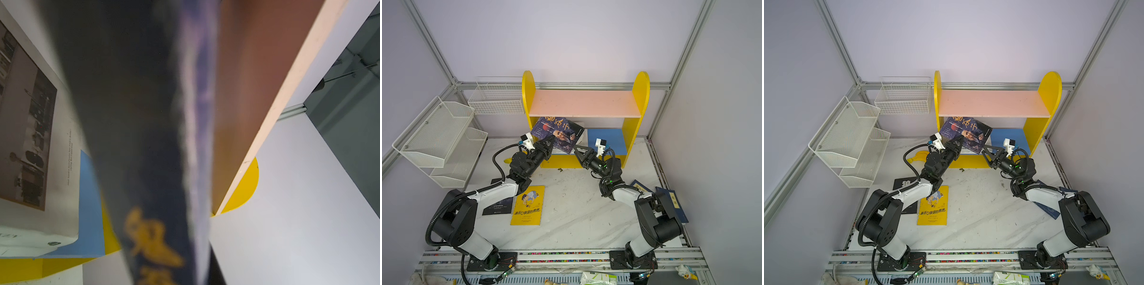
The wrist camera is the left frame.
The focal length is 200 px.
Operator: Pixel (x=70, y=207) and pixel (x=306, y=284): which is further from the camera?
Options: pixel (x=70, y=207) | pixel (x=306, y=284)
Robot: pixel (x=306, y=284)
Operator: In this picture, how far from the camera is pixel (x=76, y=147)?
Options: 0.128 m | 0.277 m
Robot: 0.277 m
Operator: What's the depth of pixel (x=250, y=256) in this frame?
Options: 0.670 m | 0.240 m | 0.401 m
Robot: 0.670 m
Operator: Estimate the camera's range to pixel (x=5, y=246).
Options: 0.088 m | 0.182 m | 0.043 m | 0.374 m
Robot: 0.182 m
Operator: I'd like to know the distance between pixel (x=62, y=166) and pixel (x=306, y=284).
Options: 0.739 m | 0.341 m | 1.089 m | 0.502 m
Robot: 0.739 m
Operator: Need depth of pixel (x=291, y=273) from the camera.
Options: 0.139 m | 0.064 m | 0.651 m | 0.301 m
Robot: 0.651 m
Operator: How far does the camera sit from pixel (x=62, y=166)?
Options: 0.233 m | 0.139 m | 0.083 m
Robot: 0.233 m
